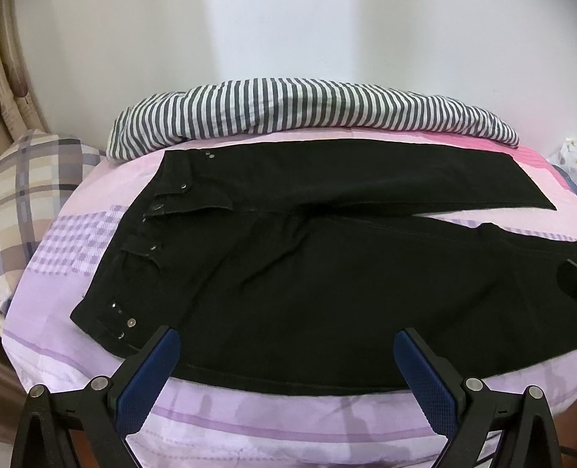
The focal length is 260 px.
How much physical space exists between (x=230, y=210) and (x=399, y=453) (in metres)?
0.30

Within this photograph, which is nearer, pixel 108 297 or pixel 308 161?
pixel 108 297

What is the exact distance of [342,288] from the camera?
0.24 meters

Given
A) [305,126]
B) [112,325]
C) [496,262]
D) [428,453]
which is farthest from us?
[305,126]

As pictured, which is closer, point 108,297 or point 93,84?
point 108,297

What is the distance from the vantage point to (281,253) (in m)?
0.27

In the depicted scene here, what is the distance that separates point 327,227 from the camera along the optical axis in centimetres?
29.5

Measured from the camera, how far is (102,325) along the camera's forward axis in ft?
0.71

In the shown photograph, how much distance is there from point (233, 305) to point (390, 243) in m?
0.18

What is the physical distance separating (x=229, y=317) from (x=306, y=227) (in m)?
0.13

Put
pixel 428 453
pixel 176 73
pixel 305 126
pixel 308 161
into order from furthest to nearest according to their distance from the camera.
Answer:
1. pixel 176 73
2. pixel 305 126
3. pixel 308 161
4. pixel 428 453

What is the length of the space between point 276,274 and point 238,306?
49mm

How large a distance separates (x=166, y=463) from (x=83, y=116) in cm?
92.7

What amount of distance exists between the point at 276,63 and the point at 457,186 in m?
0.48

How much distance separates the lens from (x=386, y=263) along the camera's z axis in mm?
256

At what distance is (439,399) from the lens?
61 millimetres

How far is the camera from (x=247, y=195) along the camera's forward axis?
1.065ft

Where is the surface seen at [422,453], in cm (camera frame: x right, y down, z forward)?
(10.5, 16.5, 12.5)

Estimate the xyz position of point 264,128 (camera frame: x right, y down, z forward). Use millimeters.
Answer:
(-44, -202, 472)

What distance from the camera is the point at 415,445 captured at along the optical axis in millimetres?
132

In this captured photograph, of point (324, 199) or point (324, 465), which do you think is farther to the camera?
point (324, 199)

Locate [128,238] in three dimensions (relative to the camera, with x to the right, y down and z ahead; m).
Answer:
(-0.209, 0.003, 0.297)

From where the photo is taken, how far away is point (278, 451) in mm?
142
